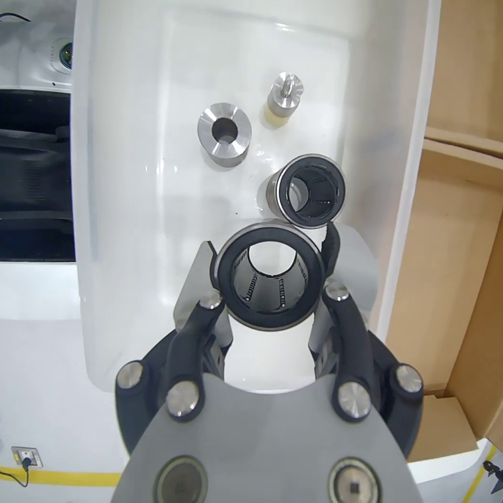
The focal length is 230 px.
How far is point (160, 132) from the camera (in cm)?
20.0
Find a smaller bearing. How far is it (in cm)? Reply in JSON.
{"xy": [311, 195], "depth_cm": 20.1}
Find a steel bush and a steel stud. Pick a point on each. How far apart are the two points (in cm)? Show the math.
Steel bush: at (224, 134), depth: about 16.4 cm
Steel stud: at (285, 98), depth: about 16.4 cm
Gap across the image: about 5.2 cm
Depth gap = 16.4 - 16.4 = 0.0 cm
Total distance = sqrt(gap across the image^2 + depth gap^2) = sqrt(5.2^2 + 0.0^2) = 5.2 cm
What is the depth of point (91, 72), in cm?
11.2
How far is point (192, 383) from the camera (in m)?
0.06
